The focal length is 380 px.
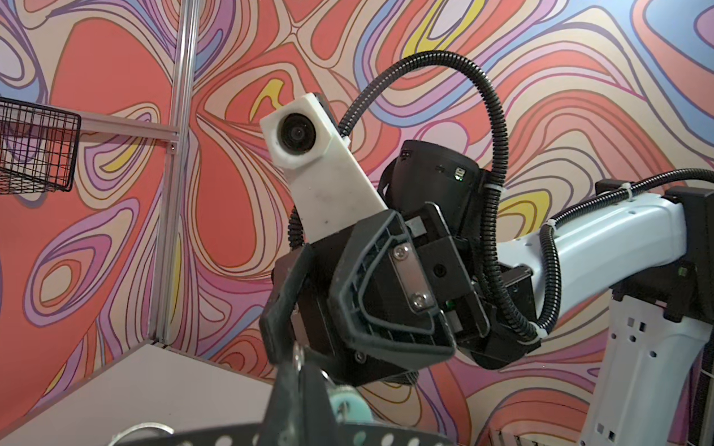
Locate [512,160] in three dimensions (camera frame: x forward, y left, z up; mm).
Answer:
(728, -272, 110)

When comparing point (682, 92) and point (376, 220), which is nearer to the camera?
point (376, 220)

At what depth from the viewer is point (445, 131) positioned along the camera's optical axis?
0.73m

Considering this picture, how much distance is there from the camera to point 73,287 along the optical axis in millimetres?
637

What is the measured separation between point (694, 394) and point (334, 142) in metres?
0.81

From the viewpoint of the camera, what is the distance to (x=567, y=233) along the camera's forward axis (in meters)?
0.37

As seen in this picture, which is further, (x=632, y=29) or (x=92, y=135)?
(x=632, y=29)

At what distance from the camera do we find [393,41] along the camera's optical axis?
72.5 centimetres

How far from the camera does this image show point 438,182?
26.6 cm

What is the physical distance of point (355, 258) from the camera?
153 mm

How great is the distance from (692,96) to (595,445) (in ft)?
1.80

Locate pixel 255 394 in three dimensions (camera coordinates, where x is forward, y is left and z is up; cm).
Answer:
(74.1, 19.8, -30.0)

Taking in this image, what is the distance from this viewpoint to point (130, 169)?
0.72 metres

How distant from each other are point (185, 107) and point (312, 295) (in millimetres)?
777

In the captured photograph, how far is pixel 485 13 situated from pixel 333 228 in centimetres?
65.0

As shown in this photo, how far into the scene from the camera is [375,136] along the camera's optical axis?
755 mm

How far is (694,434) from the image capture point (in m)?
0.73

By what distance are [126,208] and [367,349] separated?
2.539ft

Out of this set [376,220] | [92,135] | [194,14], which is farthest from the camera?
[194,14]

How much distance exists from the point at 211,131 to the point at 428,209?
73.7 centimetres

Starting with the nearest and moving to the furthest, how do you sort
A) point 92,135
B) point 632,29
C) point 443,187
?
point 443,187 → point 92,135 → point 632,29

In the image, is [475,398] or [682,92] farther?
[475,398]

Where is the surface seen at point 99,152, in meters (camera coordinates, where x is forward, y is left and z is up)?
(0.640, 0.486, 0.122)
